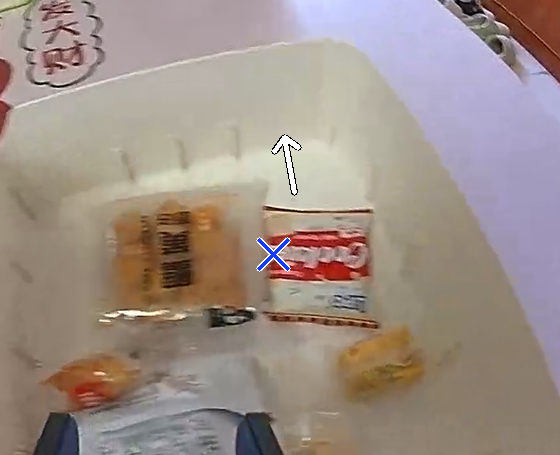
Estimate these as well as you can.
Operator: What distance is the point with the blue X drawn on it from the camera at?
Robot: 11.4 inches
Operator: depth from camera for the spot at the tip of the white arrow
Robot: 13.6 inches
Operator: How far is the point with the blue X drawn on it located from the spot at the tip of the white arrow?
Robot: 3.8 inches
